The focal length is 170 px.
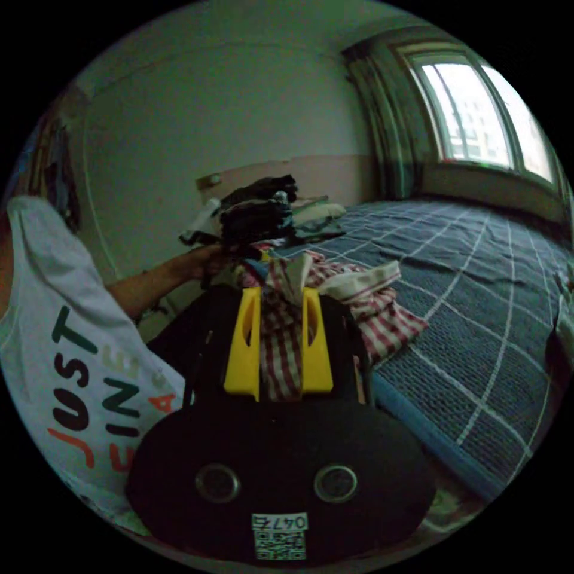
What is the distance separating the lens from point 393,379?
27.5 centimetres

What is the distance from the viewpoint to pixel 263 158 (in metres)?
1.39

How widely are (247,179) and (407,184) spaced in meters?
2.02

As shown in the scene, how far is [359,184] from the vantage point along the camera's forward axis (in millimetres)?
1897

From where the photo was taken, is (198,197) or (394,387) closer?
(394,387)

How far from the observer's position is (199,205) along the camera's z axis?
1403 mm

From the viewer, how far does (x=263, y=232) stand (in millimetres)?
1072

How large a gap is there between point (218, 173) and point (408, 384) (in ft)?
6.36

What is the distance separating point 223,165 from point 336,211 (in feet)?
3.89

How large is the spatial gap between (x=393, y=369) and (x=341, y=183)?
2.21m

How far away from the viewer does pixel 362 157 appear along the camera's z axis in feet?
5.59

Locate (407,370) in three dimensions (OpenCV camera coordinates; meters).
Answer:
(0.254, 0.166, 0.277)

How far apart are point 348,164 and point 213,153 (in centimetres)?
161.0

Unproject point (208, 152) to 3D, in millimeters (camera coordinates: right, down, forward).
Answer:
(-754, -1328, 1180)

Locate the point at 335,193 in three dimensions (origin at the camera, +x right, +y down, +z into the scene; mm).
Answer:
(606, -1228, 1856)

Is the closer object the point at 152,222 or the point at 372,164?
the point at 152,222

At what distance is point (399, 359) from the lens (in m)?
0.30

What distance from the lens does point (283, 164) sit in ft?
4.90

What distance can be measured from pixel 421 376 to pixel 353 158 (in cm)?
244.9

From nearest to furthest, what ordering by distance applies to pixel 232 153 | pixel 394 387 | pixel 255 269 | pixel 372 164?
pixel 394 387
pixel 255 269
pixel 232 153
pixel 372 164

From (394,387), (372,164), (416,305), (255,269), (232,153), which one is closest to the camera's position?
(394,387)

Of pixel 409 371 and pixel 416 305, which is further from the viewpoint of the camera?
pixel 416 305

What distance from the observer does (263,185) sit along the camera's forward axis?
95.2 cm
